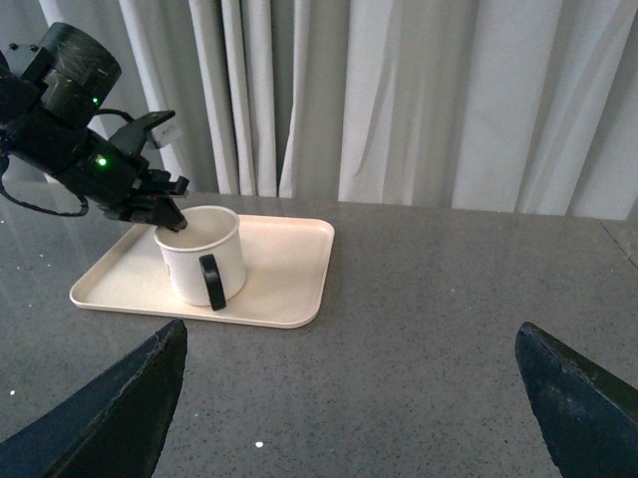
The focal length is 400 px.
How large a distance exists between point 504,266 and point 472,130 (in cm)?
20.3

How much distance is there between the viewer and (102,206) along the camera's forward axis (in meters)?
0.397

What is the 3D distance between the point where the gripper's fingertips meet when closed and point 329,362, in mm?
309

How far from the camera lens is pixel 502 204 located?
2.074 feet

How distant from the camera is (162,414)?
3.40 inches

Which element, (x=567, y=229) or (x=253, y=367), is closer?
(x=253, y=367)

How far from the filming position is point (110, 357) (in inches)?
15.95

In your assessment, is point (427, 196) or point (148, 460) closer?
point (148, 460)

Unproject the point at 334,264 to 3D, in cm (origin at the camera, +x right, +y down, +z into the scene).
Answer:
(2.0, 2.8, 53.9)

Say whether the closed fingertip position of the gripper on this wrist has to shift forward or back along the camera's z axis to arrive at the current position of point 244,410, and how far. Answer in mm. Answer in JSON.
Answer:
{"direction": "forward", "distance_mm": 249}

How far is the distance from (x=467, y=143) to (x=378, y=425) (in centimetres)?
43.4

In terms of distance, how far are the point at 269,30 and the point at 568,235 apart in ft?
1.753

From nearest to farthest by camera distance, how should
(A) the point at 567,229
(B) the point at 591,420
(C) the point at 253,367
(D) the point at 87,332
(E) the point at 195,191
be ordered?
(B) the point at 591,420
(C) the point at 253,367
(D) the point at 87,332
(A) the point at 567,229
(E) the point at 195,191

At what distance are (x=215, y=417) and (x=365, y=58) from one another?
46.7 cm

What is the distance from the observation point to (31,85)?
1.015 ft

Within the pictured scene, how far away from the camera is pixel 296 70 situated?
22.25 inches

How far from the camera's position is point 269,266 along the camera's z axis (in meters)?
0.534

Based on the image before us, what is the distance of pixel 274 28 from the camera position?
0.564m

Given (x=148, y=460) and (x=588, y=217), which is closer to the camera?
(x=148, y=460)

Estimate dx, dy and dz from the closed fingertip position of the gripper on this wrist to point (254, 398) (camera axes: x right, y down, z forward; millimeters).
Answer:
(-67, 119, 260)

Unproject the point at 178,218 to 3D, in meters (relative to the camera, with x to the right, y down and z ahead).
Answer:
(-0.158, -0.028, 0.447)

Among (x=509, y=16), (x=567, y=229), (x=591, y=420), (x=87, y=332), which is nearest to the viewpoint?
(x=591, y=420)

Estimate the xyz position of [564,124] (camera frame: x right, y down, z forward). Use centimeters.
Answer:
(33.5, -16.2, 53.7)

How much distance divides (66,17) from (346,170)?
0.489 metres

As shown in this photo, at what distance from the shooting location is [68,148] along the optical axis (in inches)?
13.40

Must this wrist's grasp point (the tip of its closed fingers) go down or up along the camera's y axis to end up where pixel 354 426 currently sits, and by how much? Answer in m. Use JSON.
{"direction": "down", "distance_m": 0.133}

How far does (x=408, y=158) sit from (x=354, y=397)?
40.2 cm
